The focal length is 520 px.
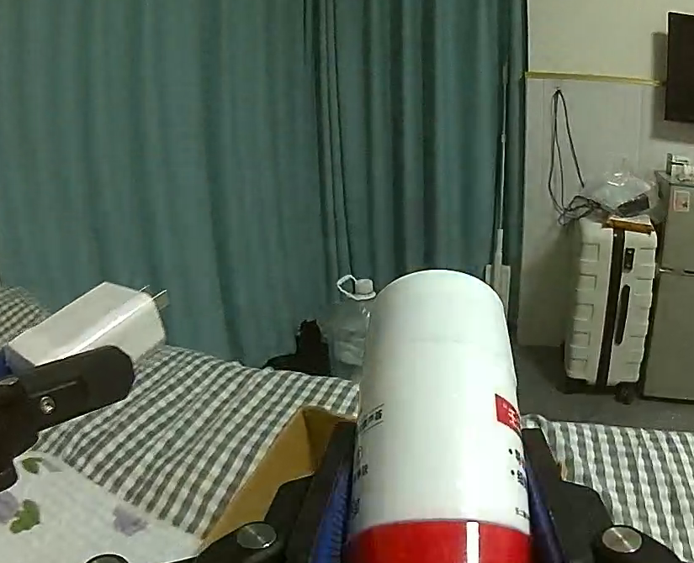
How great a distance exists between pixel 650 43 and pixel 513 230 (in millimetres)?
987

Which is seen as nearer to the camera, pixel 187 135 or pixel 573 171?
pixel 187 135

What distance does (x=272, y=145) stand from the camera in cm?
200.8

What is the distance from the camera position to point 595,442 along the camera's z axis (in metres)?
0.499

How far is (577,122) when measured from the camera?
6.036ft

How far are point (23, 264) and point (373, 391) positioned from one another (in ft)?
4.171

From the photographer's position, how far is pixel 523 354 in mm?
2128

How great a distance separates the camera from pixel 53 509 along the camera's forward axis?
0.448m

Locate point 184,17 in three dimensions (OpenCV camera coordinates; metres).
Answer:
(-0.546, -0.831, 1.446)

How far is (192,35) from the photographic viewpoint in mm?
1501

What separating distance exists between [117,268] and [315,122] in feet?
4.080

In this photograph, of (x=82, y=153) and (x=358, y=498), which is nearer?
(x=358, y=498)

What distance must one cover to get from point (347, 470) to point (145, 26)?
5.135 feet

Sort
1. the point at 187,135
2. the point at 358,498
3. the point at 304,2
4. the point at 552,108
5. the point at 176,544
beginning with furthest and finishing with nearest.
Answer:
1. the point at 304,2
2. the point at 552,108
3. the point at 187,135
4. the point at 176,544
5. the point at 358,498

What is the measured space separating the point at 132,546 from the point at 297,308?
186.8 cm

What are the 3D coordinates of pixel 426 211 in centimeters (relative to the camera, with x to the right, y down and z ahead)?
(34.9, -31.2, 227.1)

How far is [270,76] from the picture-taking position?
6.369 feet

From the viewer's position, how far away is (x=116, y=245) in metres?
1.379

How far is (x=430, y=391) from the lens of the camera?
95mm

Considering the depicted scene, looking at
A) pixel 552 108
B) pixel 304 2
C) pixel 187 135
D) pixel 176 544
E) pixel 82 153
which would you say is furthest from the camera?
pixel 304 2

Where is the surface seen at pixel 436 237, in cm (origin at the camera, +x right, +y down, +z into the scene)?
(39.0, -19.6, 226.3)

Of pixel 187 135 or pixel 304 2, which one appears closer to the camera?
pixel 187 135

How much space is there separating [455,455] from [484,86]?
2152 mm
